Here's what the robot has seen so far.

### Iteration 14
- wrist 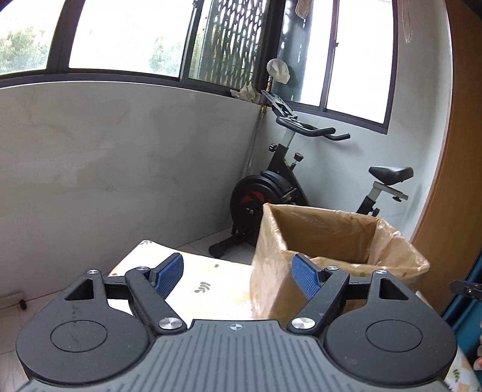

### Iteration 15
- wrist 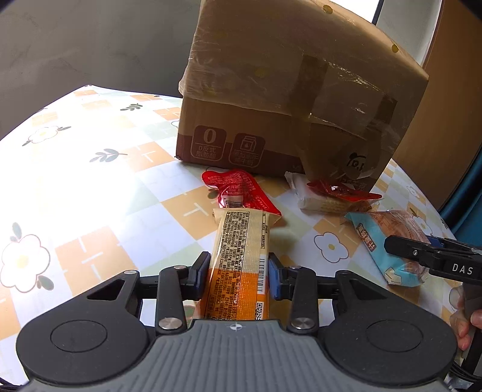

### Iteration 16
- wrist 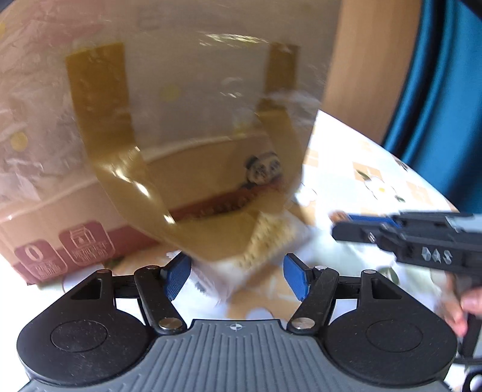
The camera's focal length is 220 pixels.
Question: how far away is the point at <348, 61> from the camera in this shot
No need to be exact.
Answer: 47 centimetres

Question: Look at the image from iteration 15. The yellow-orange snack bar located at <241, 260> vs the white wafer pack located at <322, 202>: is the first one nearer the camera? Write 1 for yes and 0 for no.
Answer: 1

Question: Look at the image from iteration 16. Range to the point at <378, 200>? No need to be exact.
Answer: 28 centimetres

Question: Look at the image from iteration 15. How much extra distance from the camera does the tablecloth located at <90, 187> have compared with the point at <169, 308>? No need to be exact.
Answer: 13 centimetres

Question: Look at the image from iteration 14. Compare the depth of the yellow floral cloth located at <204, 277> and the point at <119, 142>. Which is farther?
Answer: the point at <119, 142>

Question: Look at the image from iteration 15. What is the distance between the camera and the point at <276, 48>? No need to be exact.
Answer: 18 centimetres

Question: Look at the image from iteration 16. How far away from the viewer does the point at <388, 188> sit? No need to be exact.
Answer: 30 centimetres

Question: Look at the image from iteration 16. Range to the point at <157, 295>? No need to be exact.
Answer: 8 centimetres

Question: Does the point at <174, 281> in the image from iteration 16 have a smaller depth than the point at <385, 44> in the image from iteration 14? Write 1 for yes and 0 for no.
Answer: 1

